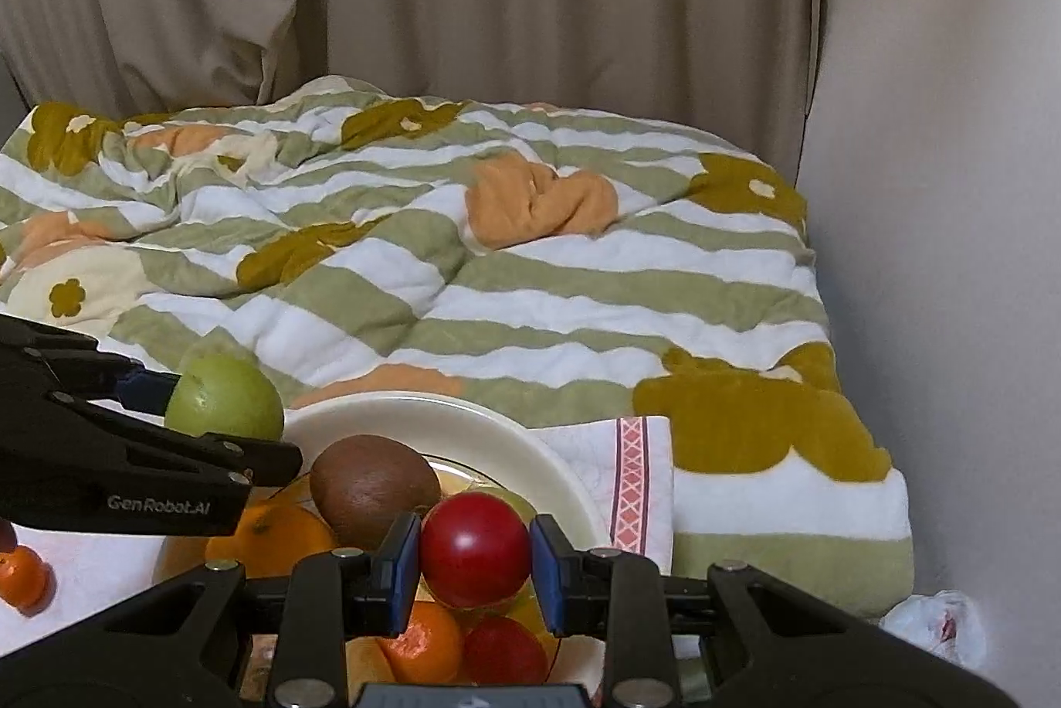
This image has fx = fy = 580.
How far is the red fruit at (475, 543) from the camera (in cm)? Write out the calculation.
True span ≈ 2.8 cm
Edge pixels: (475, 492), (475, 607)
Apparent span = 607 − 492 = 115 px
Distance from the camera = focal length × true span / apparent span = 580 × 2.8 / 115 = 14.1 cm
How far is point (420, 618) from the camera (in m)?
0.205
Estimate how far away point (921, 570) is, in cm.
52.4
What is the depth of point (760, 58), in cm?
97.3
